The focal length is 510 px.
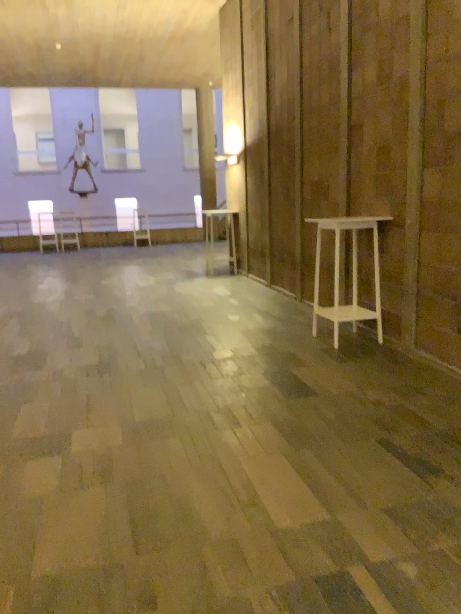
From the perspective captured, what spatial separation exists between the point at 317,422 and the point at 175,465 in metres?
0.97

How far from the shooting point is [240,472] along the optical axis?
2660 mm

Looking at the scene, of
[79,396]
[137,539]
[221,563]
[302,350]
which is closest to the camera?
[221,563]

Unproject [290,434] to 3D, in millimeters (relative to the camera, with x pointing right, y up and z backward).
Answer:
(364, -800, -3072)

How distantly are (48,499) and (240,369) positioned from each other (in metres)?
2.02

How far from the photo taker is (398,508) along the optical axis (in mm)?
2328

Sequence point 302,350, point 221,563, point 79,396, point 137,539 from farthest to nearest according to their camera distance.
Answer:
1. point 302,350
2. point 79,396
3. point 137,539
4. point 221,563

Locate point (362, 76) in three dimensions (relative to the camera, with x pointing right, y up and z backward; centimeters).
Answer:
(123, 207, -477)

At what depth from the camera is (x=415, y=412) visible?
331cm

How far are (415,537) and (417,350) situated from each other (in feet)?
8.16

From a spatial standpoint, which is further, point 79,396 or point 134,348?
point 134,348

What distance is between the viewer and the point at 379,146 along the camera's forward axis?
4.66 meters

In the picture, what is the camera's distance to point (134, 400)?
143 inches

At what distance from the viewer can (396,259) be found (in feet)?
15.3

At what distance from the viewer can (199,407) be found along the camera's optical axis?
3.48 m

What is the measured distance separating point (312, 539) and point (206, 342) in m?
2.92

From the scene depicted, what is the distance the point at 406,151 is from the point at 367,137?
57cm

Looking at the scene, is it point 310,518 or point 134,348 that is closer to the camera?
point 310,518

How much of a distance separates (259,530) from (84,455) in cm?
116

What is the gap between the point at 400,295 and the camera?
4574 mm

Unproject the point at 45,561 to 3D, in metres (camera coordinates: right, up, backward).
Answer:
(-0.73, -1.04, -2.05)

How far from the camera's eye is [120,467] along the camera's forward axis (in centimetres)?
274

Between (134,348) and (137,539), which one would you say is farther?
(134,348)
